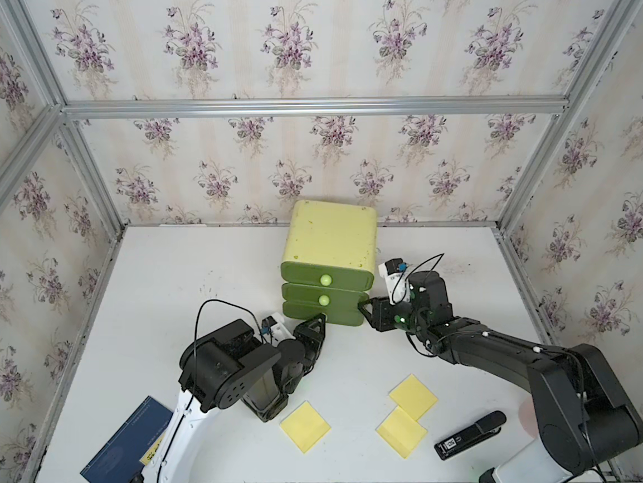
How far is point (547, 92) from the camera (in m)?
0.972
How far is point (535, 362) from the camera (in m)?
0.498
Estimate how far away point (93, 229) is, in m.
1.149
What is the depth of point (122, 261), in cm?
116.5
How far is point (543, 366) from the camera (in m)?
0.483
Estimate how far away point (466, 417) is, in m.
0.872
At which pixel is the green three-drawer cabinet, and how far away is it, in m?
(330, 249), 0.883 m
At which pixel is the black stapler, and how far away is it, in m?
(484, 429), 0.803 m
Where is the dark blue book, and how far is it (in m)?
(113, 468), 0.789 m
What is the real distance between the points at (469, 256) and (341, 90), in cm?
59.1
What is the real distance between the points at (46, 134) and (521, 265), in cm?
127.1
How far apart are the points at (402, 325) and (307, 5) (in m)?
0.679
